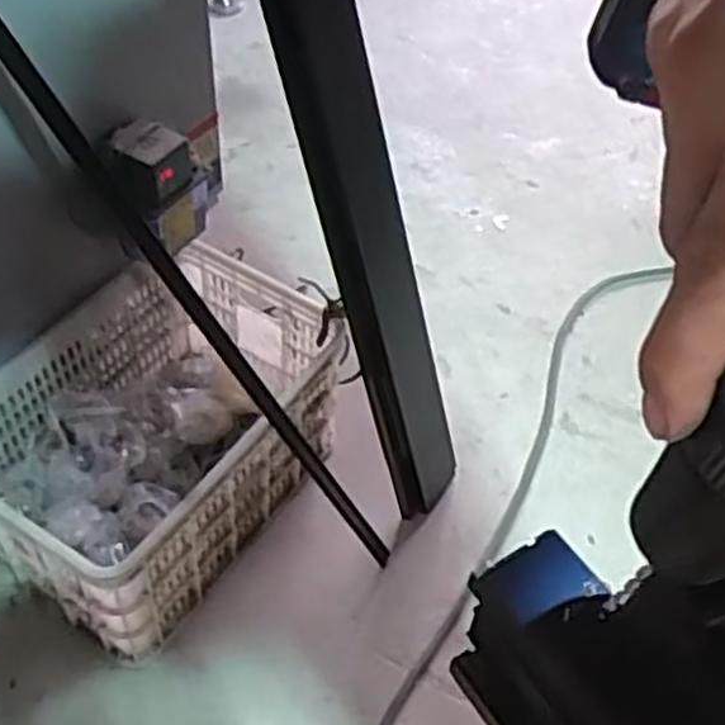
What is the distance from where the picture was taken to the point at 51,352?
1.337m

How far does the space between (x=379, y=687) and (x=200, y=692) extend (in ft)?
0.820

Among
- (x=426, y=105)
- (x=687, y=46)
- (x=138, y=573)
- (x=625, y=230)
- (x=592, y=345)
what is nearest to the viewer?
(x=687, y=46)

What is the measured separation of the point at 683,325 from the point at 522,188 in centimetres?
189.5

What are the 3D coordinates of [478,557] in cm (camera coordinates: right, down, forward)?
(18.6, 31.0, 143.5)

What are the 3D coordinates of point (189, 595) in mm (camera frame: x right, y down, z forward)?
(-250, 335, 1309)

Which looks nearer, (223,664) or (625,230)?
(223,664)

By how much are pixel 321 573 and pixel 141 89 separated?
0.841 meters

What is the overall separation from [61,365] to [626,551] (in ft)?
3.034

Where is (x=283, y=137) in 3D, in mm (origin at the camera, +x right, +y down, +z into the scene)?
(-192, -547, 2139)

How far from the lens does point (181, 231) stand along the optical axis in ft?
4.401

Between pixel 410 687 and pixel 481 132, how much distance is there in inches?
54.12

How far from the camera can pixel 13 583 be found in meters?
1.365

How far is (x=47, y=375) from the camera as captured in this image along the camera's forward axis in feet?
4.414

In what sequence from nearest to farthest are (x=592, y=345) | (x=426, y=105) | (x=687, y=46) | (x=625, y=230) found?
(x=687, y=46), (x=592, y=345), (x=625, y=230), (x=426, y=105)

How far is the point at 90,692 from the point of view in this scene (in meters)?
1.259

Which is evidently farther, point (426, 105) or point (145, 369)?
point (426, 105)

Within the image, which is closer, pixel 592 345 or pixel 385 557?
pixel 385 557

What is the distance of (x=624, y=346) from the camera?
5.614ft

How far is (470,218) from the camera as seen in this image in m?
1.965

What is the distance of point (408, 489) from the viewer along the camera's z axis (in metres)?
1.485

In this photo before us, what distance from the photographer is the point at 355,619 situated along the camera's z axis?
1.364 meters

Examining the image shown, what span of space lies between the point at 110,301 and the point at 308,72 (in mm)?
495
